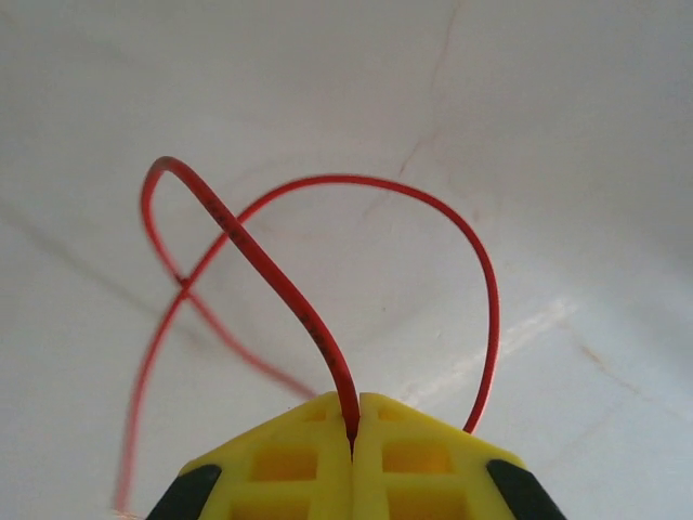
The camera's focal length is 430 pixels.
Operator: From the camera, how far is point (574, 270)? In centimetres, please.
Robot: Its depth is about 17.0cm.
Operator: Find the depth of point (25, 415). In centimetres, please.
Robot: The depth is 17.1cm.
Operator: Along the viewing direction, how far away is point (23, 491)? In centimetres, please.
Robot: About 17.4cm.
Operator: how far away is point (506, 24) from the camera in this shot
In centimetres, please.
Robot: 16.0cm.
Operator: Distance of point (524, 364) from the lens? In centimetres, please.
Robot: 17.3cm.
Operator: Depth of point (397, 138) from the viewer? In centimetres, please.
Robot: Roughly 16.3cm from the viewpoint.
Operator: So how far away from us is point (117, 174) in this picture? In centimetres, please.
Robot: That's 16.3cm.
